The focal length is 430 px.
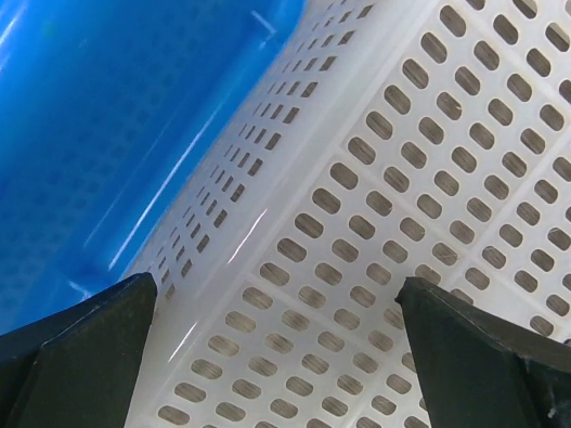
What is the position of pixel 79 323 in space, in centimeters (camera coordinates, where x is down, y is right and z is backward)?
(2.5, -4.8, -9.7)

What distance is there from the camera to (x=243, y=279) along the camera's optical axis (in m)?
0.119

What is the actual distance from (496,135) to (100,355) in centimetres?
12.6

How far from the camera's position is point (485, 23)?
120 mm

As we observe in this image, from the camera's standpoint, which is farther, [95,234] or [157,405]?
[95,234]

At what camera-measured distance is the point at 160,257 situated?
0.168 meters

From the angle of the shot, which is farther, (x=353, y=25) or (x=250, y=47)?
(x=250, y=47)

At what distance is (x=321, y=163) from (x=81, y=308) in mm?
74

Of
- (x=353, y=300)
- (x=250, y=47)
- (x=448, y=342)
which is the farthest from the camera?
(x=250, y=47)

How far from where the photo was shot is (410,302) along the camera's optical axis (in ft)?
0.460

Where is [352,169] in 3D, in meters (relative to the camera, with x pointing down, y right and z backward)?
(-0.012, 0.019, -0.120)

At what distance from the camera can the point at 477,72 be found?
122mm

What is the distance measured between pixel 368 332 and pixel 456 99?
74 mm

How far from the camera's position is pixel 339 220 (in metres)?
0.122

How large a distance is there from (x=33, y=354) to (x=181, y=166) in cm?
13.7

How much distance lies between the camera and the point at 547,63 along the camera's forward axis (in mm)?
127

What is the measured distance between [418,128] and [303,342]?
7.1 cm

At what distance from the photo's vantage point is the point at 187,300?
0.397 feet

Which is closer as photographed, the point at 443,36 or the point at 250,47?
the point at 443,36

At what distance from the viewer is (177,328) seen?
0.120 metres

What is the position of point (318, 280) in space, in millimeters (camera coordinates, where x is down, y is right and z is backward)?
(19, 10, -124)

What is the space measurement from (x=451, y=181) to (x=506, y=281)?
0.127 feet

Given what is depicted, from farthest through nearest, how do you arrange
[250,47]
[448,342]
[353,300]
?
[250,47]
[353,300]
[448,342]
